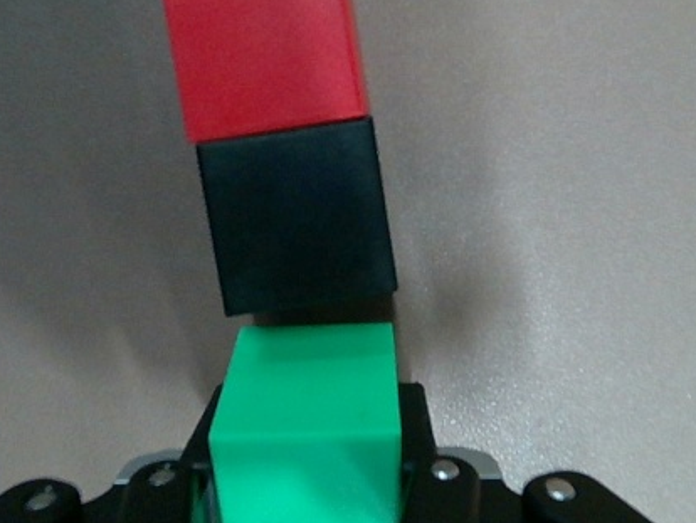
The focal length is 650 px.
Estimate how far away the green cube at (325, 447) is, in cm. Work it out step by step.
Physical span ≈ 3.3 cm
Opposite edges: (211, 451), (400, 445)
Span in the image = √((400 - 211)² + (451 - 445)²) = 189 px
Depth = focal length × physical span / span in the image = 650 × 3.3 / 189 = 11.3 cm
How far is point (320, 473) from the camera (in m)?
0.113
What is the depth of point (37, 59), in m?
0.157
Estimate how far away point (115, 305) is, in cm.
16.0
